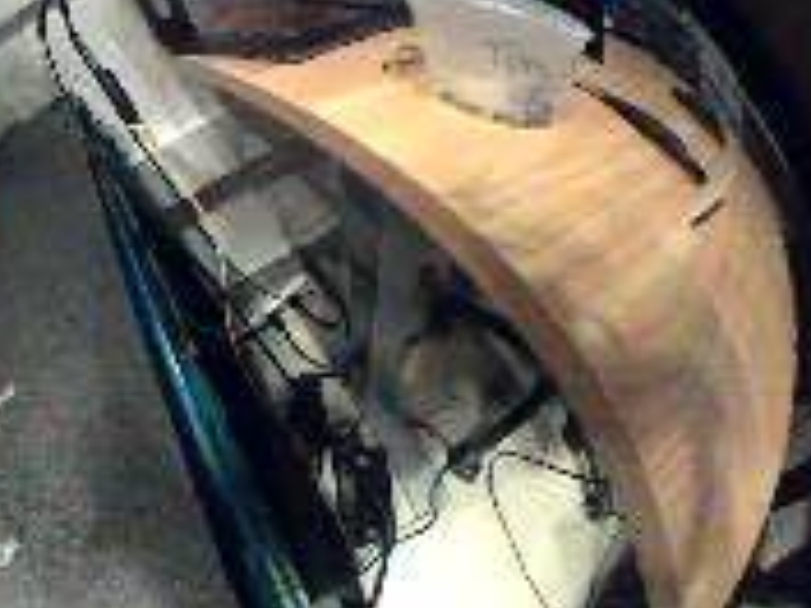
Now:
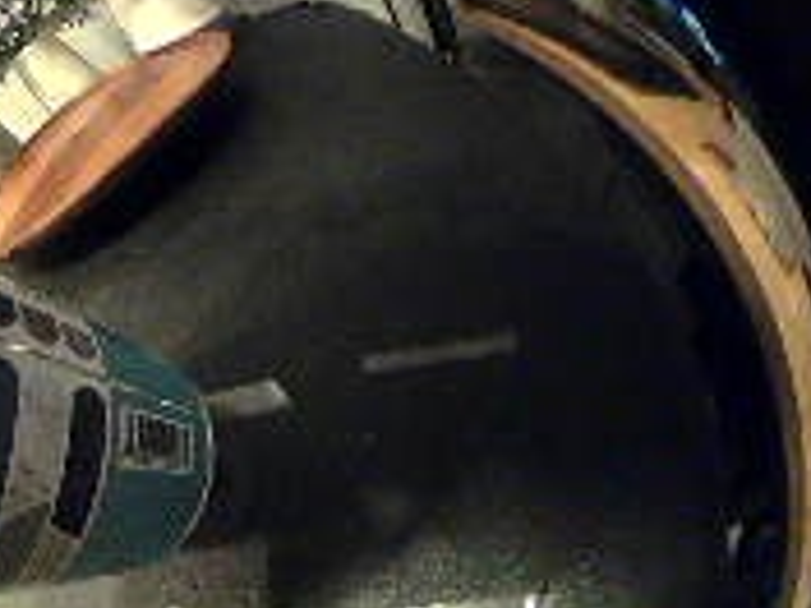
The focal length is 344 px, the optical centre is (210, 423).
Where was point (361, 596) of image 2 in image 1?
out of view
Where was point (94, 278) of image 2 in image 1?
out of view
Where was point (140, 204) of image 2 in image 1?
out of view
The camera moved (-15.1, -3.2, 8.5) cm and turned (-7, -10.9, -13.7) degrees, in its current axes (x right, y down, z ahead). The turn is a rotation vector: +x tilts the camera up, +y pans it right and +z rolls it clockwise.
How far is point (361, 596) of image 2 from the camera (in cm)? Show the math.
Match in image 1: out of view, so can't triangulate
Depth ≈ 8.7 cm
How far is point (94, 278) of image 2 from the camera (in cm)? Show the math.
Match in image 1: out of view, so can't triangulate
Depth ≈ 18.9 cm
